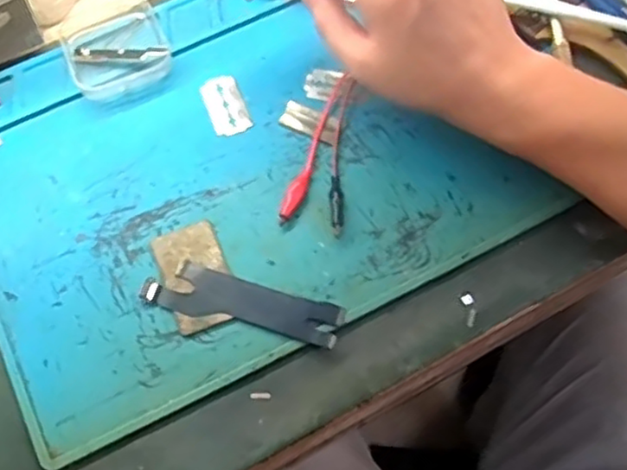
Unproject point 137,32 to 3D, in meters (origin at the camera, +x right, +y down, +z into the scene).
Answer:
(-0.115, -0.133, 0.432)

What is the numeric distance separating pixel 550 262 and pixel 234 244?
0.574 ft

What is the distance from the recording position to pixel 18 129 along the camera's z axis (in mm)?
408

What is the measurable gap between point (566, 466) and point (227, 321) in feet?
1.182

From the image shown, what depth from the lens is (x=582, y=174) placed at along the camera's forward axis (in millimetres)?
366

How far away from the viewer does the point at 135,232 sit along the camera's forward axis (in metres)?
0.385

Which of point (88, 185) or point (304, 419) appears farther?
point (88, 185)

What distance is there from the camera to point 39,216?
1.268ft

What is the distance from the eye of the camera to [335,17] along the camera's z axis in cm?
38.2

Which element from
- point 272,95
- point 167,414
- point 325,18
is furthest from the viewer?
point 272,95

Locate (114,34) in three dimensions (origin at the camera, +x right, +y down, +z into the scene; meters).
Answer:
(-0.131, -0.132, 0.433)

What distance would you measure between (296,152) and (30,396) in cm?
20.4

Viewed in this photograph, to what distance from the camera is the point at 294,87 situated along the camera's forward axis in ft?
1.398

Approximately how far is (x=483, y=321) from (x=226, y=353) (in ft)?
0.456

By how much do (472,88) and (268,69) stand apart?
0.135m

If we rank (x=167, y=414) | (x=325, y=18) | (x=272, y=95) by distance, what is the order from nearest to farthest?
(x=167, y=414) → (x=325, y=18) → (x=272, y=95)

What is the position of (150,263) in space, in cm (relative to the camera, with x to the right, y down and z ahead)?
(-9.3, 1.6, 37.7)

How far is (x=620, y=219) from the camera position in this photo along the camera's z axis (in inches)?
14.89

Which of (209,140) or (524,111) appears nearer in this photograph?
(524,111)

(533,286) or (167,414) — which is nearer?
(167,414)

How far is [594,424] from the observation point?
610 mm

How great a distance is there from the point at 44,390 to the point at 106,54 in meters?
0.212

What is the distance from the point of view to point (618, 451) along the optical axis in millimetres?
573
